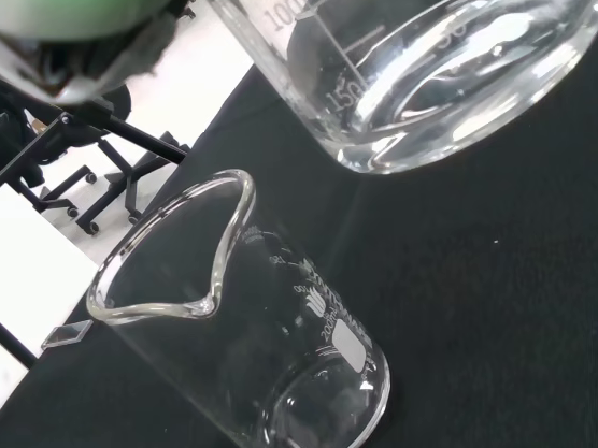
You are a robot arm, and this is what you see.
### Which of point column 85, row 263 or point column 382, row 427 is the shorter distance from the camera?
Point column 382, row 427 is nearer.

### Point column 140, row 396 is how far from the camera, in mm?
Maybe 347 mm.

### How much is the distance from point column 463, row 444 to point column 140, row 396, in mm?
It's about 192 mm.

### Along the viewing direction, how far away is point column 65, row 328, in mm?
Point column 65, row 328 sits about 469 mm away.

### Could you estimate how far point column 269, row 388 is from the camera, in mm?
It's roughly 226 mm from the lens.

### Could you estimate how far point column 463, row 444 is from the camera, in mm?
About 213 mm.

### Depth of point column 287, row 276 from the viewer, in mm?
Somewhere near 218 mm.

